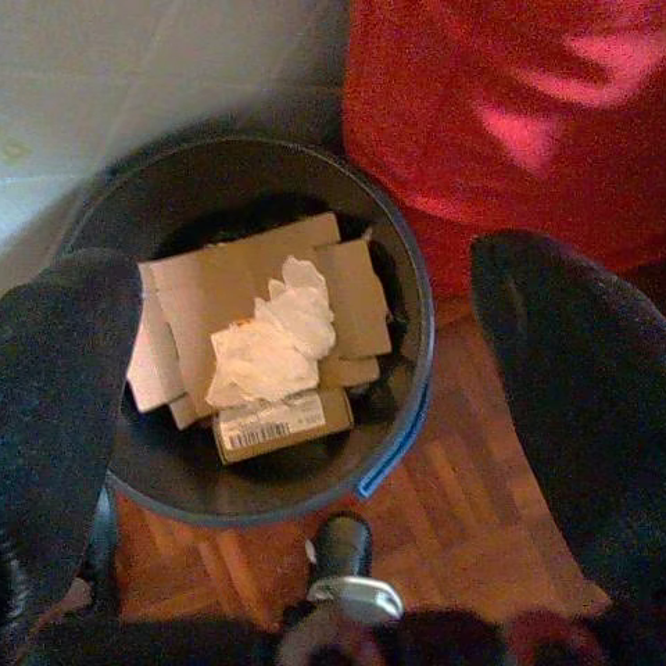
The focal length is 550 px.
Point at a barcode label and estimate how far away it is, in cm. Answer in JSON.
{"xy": [244, 426], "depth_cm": 50.5}
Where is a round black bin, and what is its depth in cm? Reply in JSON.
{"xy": [164, 477], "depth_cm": 45.3}
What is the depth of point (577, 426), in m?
0.07
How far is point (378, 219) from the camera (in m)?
0.41
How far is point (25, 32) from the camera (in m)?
0.27
